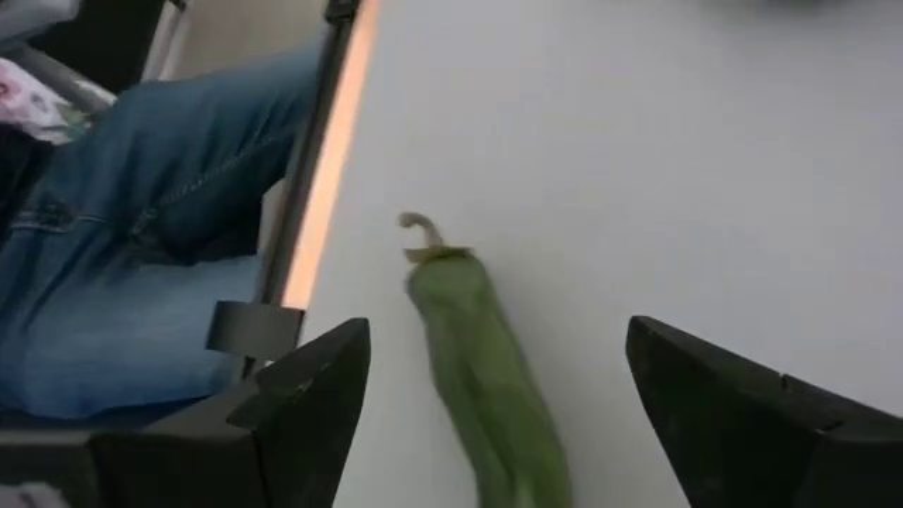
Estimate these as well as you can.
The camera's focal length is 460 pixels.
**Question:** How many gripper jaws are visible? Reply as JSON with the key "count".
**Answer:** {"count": 2}

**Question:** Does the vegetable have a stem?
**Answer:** Yes, a thin curved stem sticks out of its top end.

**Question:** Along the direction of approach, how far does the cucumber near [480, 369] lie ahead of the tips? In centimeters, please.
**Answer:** Approx. 3.4cm.

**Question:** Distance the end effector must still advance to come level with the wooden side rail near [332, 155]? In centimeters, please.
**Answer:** 14.2cm ahead.

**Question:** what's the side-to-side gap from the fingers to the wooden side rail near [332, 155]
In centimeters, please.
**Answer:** I'd say 7.3cm to the left.

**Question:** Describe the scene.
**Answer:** A long green pepper with a curved stem lies on a pale tabletop, between the dark jaws of a gripper. The table has a light orange edge with a dark strip beside it. On the left, someone in blue jeans is partly visible.

